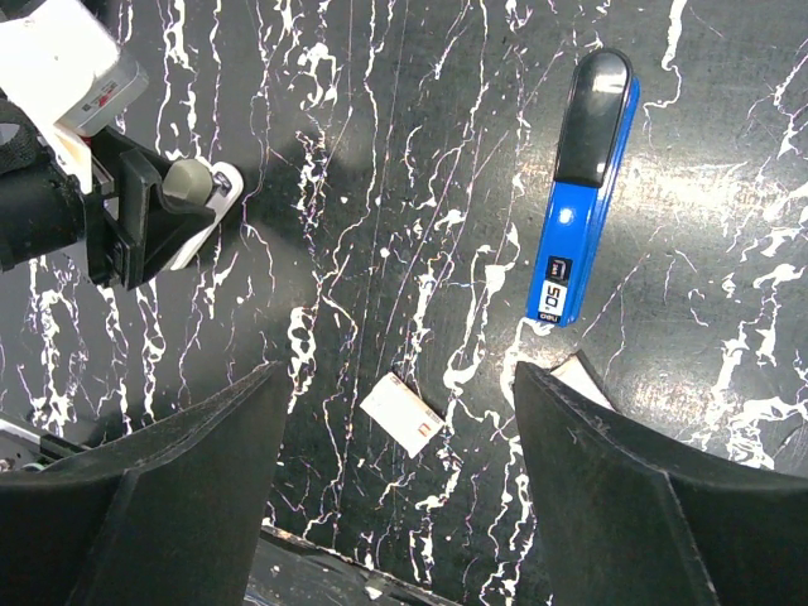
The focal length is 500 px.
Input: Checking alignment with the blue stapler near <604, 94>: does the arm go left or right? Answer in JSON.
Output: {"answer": "right"}
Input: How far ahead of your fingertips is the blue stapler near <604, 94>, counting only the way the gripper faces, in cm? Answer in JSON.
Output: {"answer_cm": 15.2}
